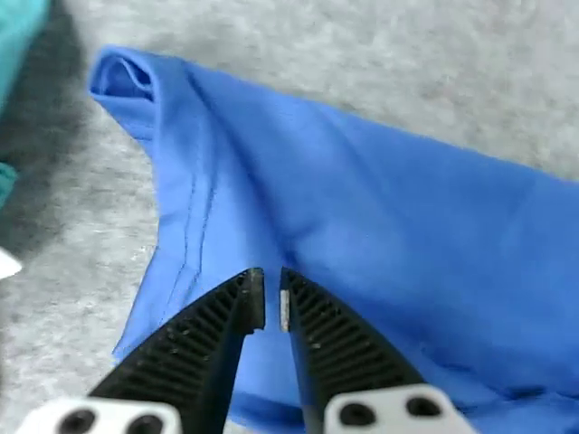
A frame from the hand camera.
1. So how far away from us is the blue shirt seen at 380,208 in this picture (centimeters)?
~15.4 cm
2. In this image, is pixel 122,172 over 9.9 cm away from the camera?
Yes
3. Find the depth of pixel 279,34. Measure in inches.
~6.1 in
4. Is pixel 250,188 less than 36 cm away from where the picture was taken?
Yes
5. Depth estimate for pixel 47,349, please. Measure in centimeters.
~17.0 cm
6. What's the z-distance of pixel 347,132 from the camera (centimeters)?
~15.0 cm
